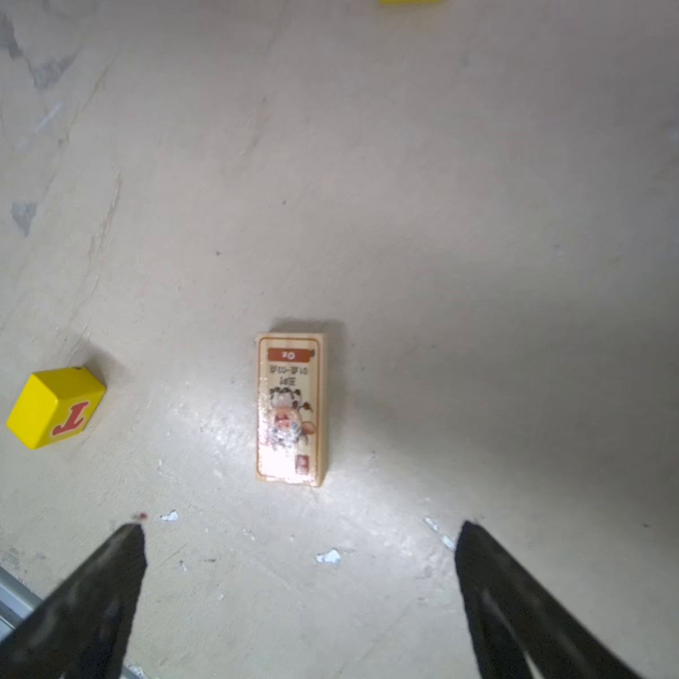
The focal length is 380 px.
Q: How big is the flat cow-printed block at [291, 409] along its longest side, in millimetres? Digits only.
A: 59
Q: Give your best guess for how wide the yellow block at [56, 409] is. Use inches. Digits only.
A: 1.3
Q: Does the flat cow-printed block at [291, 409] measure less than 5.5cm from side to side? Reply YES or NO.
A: YES
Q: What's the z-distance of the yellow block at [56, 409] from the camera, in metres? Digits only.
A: 0.170
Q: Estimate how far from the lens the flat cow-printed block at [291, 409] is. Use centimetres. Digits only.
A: 16.1
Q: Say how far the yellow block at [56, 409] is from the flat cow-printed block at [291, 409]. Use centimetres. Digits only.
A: 10.5
